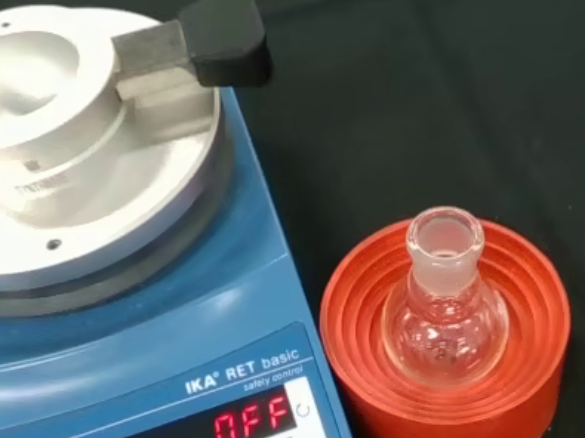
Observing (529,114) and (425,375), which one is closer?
(425,375)

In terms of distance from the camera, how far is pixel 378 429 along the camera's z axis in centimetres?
33.2

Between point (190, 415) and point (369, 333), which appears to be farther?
point (369, 333)

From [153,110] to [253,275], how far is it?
2.99 inches

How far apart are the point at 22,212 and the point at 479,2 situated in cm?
29.6

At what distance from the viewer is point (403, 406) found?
31.9 cm

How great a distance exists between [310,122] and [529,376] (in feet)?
0.674

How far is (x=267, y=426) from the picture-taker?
0.320 m

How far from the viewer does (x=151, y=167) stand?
0.347m

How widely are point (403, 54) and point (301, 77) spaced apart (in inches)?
2.28

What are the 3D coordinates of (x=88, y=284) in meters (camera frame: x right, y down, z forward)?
(-0.075, 0.024, 0.340)

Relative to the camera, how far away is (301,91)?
49.2cm

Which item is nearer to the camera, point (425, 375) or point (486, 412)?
point (486, 412)

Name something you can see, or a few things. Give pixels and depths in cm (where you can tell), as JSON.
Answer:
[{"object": "round silver top plate", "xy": [54, 238], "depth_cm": 33.2}, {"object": "small clear glass round-bottom flask", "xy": [440, 323]}]

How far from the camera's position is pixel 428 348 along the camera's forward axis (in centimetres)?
33.1

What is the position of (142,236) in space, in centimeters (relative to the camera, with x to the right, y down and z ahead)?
(-5.4, 0.6, 33.4)

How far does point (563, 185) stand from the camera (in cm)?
42.7

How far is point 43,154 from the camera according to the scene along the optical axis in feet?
1.092
